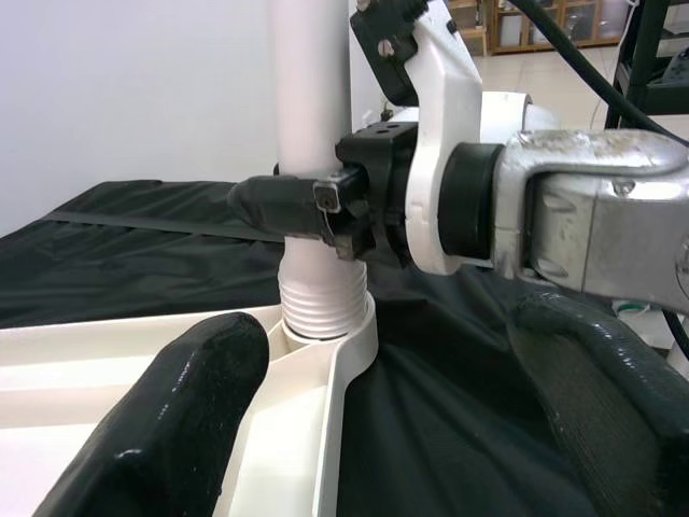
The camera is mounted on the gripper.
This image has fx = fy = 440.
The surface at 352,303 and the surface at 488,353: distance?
0.086 m
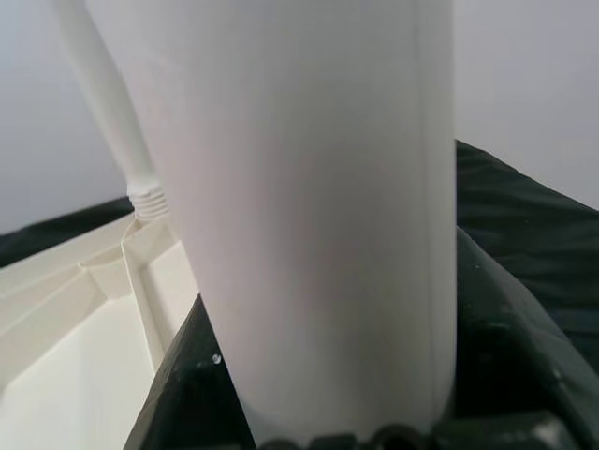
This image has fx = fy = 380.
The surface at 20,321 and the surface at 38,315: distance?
0.012 m
